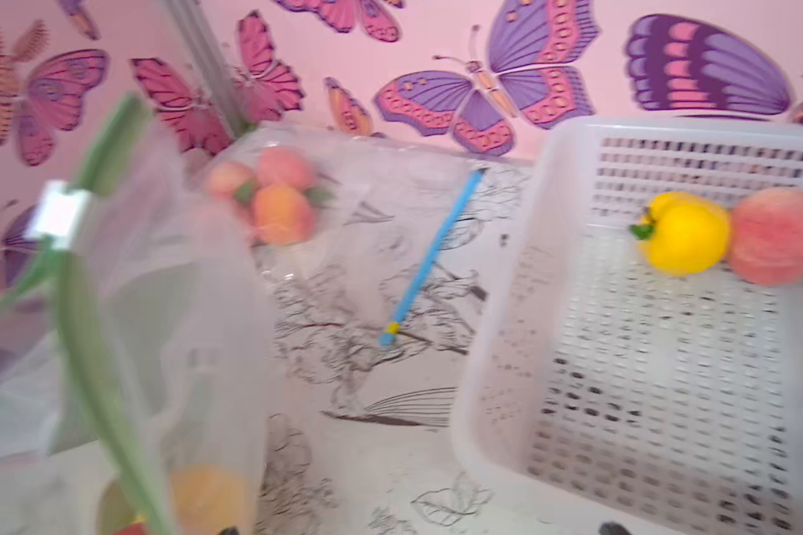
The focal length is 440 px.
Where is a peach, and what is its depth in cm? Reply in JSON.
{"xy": [285, 219], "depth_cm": 51.4}
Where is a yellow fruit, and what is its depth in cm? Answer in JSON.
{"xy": [682, 229], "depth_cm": 37.2}
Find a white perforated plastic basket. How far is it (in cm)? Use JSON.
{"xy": [776, 427], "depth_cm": 33.0}
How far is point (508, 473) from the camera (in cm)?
24.4
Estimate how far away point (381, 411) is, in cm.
39.9
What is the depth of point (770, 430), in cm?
33.0
